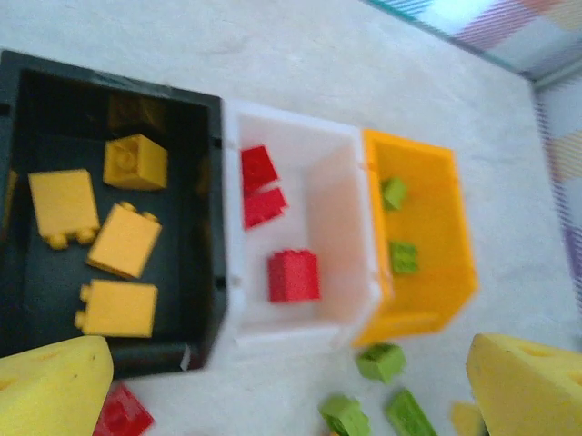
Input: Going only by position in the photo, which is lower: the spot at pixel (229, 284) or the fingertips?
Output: the fingertips
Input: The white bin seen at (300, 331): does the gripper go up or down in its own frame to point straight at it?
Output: down
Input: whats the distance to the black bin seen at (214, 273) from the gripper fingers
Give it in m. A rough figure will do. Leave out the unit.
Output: 0.12
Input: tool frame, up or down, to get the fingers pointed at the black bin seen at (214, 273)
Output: down
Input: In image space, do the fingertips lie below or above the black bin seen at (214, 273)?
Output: below
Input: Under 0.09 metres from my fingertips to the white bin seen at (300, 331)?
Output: no
